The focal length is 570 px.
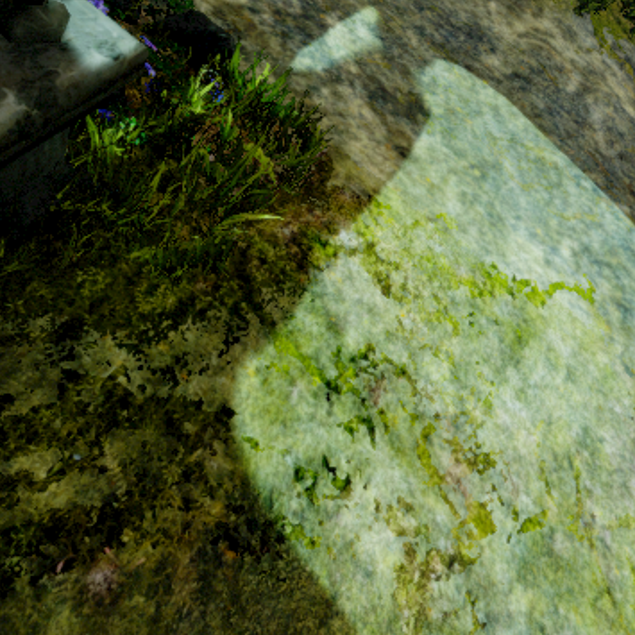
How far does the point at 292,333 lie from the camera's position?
2903 millimetres

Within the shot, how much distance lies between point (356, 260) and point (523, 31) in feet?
15.9

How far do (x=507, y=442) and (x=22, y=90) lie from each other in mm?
2949

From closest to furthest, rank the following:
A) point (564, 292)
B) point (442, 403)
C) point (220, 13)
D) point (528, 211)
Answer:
point (442, 403) → point (220, 13) → point (564, 292) → point (528, 211)

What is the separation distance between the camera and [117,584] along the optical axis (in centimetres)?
200

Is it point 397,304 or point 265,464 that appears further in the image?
point 397,304

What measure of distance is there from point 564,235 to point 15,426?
4.34 metres

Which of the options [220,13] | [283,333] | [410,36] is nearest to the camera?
[283,333]

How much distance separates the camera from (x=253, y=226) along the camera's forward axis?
3147 mm

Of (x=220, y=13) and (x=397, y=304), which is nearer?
(x=397, y=304)

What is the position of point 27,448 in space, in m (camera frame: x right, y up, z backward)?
(-1.00, -0.44, -1.98)

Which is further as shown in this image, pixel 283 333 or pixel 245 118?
pixel 245 118

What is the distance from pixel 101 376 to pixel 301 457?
3.13 feet

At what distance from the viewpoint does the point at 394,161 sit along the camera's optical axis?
164 inches

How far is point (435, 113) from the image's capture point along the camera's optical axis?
4.88 metres

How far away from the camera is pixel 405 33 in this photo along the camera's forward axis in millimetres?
5442

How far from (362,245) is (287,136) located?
829 millimetres

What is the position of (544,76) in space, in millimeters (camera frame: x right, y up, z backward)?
(2516, 2710, -6237)

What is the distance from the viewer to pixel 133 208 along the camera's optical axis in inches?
103

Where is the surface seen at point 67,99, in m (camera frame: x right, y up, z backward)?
(-0.80, 0.69, -1.69)

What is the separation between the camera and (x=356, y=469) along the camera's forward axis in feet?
9.19

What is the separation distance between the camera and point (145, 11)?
11.4 ft

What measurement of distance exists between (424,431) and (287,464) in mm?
857
